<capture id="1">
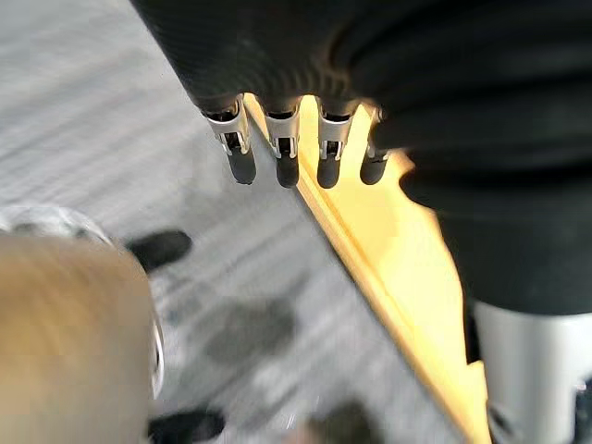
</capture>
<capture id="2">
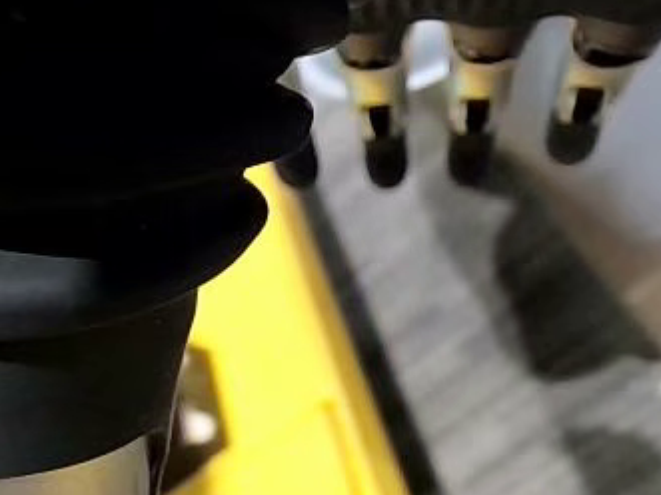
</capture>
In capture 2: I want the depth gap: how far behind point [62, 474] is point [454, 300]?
647 mm

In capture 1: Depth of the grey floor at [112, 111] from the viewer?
518 mm

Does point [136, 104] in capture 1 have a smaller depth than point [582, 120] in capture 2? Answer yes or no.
no

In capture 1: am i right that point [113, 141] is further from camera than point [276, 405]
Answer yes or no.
no

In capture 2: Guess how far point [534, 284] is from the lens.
659 mm

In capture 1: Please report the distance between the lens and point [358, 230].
436 mm

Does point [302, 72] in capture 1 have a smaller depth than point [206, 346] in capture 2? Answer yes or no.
yes

